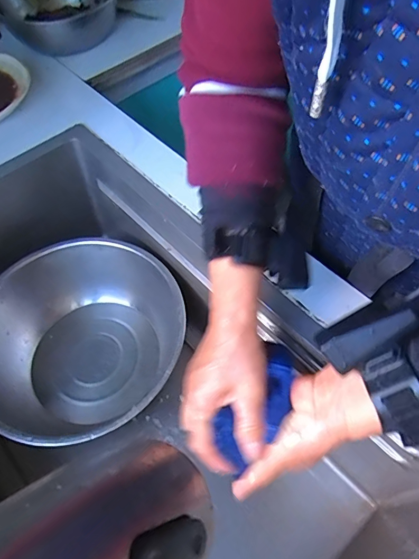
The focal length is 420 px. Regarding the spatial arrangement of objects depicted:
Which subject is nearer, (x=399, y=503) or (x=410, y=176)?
(x=410, y=176)

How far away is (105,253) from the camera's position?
63.9cm

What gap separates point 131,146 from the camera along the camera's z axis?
587mm

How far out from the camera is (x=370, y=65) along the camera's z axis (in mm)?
179

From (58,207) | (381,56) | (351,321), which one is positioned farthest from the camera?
(58,207)

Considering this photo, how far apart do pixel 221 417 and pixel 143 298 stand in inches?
13.89

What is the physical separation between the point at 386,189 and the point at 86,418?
518mm

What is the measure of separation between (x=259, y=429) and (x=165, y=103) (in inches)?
41.60

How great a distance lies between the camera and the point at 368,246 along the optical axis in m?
0.366

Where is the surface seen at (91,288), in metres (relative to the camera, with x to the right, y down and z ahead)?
(-0.192, 0.015, 0.672)

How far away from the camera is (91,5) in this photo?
0.802 metres

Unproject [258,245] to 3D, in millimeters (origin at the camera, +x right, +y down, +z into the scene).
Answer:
(41, -28, 346)

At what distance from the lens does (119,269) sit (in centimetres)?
65.9

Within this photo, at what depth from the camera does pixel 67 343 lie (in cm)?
65.6

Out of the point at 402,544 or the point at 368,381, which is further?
the point at 402,544

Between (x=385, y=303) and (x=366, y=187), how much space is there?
0.396 feet

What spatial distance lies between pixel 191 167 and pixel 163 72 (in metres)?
0.571

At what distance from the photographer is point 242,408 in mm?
339

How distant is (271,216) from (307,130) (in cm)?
12.2

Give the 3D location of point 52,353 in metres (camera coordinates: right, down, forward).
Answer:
(-0.247, 0.116, 0.649)

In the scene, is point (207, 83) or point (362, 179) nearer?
point (362, 179)

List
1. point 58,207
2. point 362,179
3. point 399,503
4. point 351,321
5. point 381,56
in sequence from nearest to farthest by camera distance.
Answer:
1. point 381,56
2. point 362,179
3. point 351,321
4. point 399,503
5. point 58,207

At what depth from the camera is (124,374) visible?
2.025 ft
